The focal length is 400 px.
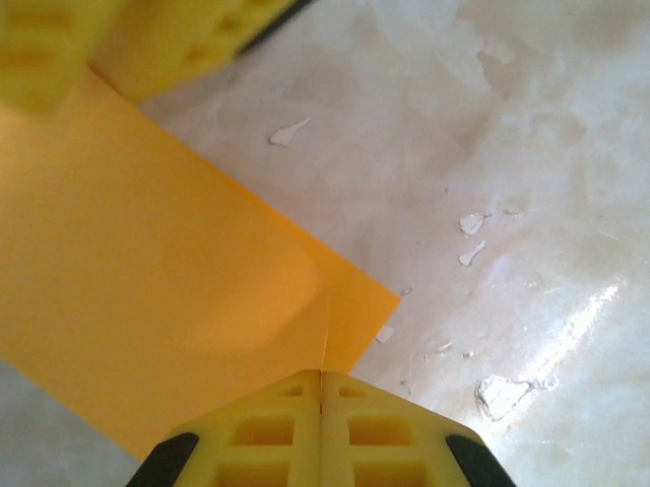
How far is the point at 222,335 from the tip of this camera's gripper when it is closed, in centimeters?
5.3

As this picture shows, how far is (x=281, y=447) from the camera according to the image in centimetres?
6.0

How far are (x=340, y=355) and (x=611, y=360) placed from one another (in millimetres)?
88

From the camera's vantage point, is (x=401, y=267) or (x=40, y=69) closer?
(x=40, y=69)

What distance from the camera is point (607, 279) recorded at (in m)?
0.130

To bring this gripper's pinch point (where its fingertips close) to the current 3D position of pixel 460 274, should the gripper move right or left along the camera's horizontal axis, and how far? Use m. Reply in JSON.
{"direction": "right", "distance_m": 0.047}

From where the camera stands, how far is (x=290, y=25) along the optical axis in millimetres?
149

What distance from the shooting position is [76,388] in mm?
138

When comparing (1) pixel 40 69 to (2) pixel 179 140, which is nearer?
(1) pixel 40 69

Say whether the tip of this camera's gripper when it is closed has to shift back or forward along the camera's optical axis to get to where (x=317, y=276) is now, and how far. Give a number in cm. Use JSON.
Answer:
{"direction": "forward", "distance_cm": 4.3}

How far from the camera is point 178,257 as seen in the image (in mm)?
139

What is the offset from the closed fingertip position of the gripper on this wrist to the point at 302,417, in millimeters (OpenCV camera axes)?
(-4, -4, -24)

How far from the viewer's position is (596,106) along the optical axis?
0.135 metres

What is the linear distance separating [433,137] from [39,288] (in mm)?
152

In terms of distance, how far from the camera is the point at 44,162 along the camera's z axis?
0.147 m

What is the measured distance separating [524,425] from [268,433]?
99 mm

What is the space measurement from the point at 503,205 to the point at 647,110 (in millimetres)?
57

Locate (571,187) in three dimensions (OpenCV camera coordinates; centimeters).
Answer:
(8.5, -2.0, 13.4)

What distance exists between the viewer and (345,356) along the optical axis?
0.442ft

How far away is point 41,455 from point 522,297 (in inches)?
7.16

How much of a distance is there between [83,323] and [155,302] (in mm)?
28

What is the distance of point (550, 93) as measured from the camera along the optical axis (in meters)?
0.136

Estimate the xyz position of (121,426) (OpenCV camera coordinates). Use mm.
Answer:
(-68, 63, 138)

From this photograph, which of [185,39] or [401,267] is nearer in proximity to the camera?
[185,39]

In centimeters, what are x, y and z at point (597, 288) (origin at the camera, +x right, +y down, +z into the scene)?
(9.2, 1.4, 13.0)
